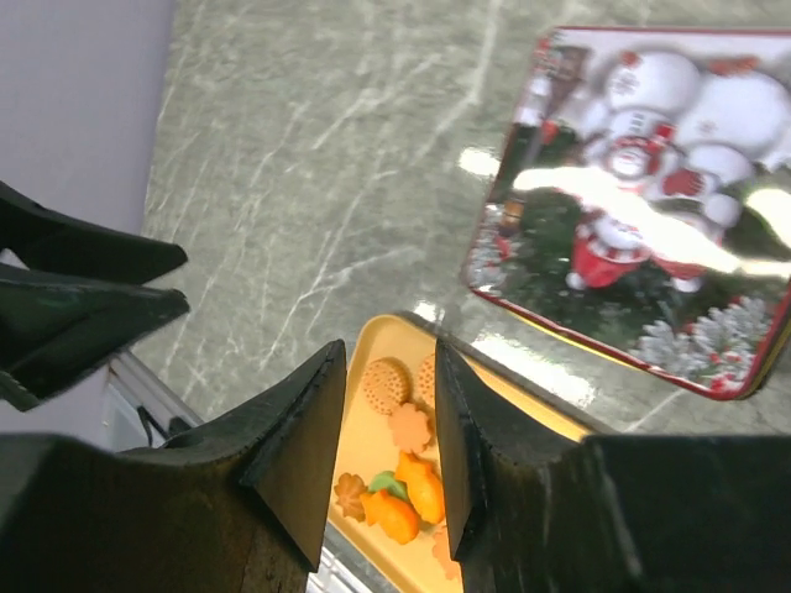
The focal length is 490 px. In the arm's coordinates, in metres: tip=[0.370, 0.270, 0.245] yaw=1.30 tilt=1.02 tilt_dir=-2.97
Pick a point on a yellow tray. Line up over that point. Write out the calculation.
Yellow tray: at (366, 450)
Going straight down, the gripper lands at: (560, 327)
Offset right in the image ≈ -0.204 m
Offset up in the image ≈ -0.126 m
Image right, in the arm's axes = (cos(yaw), sin(yaw)) = (cos(1.30), sin(1.30)) = (0.267, 0.964)
Image up, in the arm's axes = (-sin(yaw), cos(yaw)) = (-0.964, 0.267)
Move = offset right × image right + offset up × image up = -0.204 × (0.267, 0.964) + (-0.126) × (-0.964, 0.267) = (0.067, -0.230) m
New position = tip + move = (0.370, 0.270) + (0.067, -0.230) = (0.437, 0.040) m
Length of the move = √(0.067² + (-0.230)²) = 0.240 m
Lined up before the move (within 0.02 m)? 0.240 ≥ 0.02, so no
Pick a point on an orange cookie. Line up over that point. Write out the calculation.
Orange cookie: at (386, 377)
Going straight down, the gripper lands at: (560, 327)
Offset right in the image ≈ -0.169 m
Offset up in the image ≈ -0.052 m
Image right, in the arm's axes = (cos(yaw), sin(yaw)) = (cos(1.30), sin(1.30)) = (0.267, 0.964)
Image up, in the arm's axes = (-sin(yaw), cos(yaw)) = (-0.964, 0.267)
Move = offset right × image right + offset up × image up = -0.169 × (0.267, 0.964) + (-0.052) × (-0.964, 0.267) = (0.005, -0.177) m
New position = tip + move = (0.370, 0.270) + (0.005, -0.177) = (0.375, 0.093) m
Length of the move = √(0.005² + (-0.177)²) = 0.177 m
Lined up before the move (within 0.02 m)? 0.177 ≥ 0.02, so no
